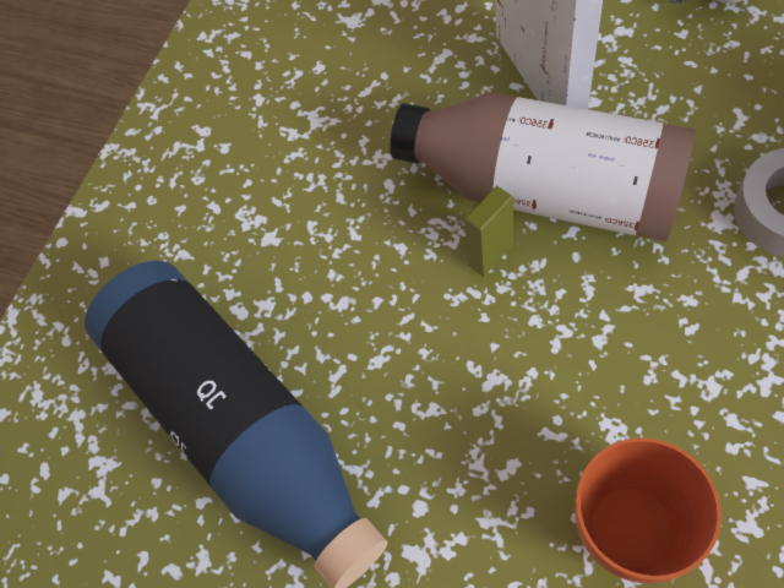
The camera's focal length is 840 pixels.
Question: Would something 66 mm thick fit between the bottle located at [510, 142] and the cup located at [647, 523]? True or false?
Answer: true

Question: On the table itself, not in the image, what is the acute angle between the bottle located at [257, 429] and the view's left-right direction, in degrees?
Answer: approx. 48°

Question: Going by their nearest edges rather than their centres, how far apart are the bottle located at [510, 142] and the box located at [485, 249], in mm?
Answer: approx. 5 mm

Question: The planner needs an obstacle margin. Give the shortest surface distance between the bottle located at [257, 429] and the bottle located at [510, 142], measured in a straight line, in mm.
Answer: approx. 122 mm

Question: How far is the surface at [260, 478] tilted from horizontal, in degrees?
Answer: approx. 26°

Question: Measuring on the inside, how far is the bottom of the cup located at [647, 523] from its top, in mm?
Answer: approx. 48 mm

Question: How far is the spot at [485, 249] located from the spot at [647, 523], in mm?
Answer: approx. 147 mm

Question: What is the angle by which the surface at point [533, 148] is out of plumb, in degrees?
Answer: approx. 65°

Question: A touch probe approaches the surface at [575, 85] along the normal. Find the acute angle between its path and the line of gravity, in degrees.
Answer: approx. 90°

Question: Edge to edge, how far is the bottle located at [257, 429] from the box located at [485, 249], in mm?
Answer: approx. 113 mm

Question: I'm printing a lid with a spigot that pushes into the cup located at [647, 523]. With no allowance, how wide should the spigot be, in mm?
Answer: approx. 52 mm

